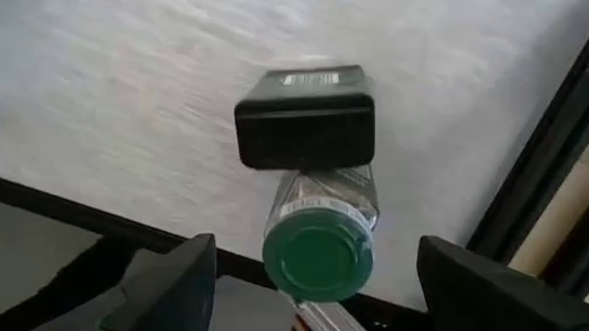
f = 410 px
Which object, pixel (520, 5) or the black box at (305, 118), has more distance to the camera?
Farther: pixel (520, 5)
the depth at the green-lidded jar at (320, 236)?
About 15.5 cm.
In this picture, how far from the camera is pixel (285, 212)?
About 16.2 cm from the camera.
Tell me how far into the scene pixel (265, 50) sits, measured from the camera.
It's roughly 24.0 cm from the lens.
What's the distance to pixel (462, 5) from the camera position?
Maybe 22.1 cm.
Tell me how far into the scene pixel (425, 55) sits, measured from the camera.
Pixel (425, 55) sits about 23.2 cm away.
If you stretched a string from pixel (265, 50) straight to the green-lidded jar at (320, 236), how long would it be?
Roughly 13.0 cm in a straight line.
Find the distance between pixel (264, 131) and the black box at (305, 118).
Roughly 1.8 cm.
